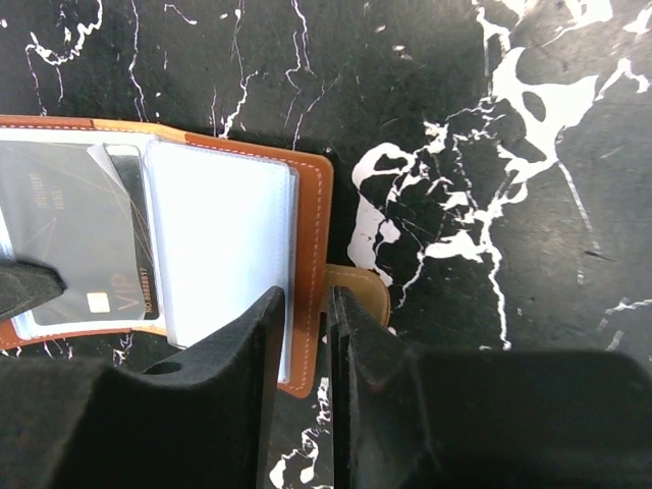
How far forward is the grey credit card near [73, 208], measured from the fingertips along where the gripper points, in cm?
3.3 centimeters.
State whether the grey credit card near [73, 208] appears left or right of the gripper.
Left.
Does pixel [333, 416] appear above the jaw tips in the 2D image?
No.
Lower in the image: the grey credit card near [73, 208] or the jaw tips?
The jaw tips.
